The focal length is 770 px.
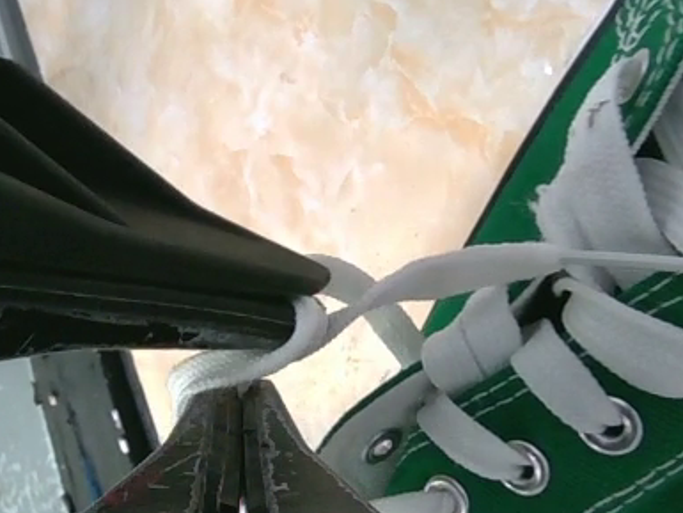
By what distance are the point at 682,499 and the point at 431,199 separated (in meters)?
0.120

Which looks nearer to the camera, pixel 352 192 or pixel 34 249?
pixel 34 249

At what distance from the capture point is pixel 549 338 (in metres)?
0.130

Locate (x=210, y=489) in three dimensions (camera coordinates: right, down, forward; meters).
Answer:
(-0.016, 0.028, 0.089)

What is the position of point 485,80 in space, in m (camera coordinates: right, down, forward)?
(0.038, -0.047, 0.212)

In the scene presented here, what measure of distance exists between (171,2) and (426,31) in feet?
0.556

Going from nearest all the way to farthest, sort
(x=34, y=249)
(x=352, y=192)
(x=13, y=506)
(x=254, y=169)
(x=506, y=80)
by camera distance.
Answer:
(x=34, y=249) → (x=506, y=80) → (x=352, y=192) → (x=254, y=169) → (x=13, y=506)

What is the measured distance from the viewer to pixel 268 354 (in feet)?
0.435

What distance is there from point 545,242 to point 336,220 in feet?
0.448

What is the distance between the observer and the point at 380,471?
0.148m

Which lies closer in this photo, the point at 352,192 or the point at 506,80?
the point at 506,80

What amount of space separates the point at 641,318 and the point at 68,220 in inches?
3.30

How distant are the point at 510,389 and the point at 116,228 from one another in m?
0.072

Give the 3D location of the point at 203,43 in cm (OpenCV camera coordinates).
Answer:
(-6.0, -9.2, 33.0)

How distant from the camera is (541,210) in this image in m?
0.136

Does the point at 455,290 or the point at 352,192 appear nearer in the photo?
the point at 455,290

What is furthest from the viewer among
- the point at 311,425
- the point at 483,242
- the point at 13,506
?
the point at 13,506

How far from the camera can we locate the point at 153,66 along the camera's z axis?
0.370 m

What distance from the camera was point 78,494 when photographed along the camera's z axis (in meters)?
0.475

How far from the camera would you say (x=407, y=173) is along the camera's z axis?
0.237 m

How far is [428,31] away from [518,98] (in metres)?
0.040

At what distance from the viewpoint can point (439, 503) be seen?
14.0 cm

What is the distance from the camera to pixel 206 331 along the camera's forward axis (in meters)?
0.121
